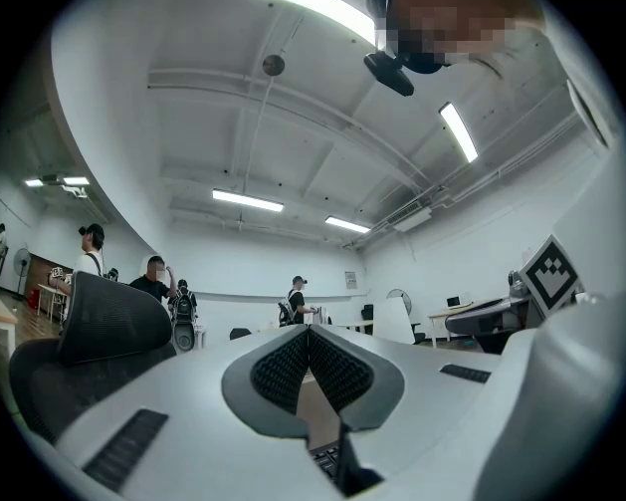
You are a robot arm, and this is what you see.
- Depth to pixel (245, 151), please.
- 7.1 feet
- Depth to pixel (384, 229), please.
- 14.8 feet
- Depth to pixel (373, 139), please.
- 7.1 feet
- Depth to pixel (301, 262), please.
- 13.9 feet
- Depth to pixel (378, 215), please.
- 13.9 feet
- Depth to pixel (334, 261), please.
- 15.9 feet
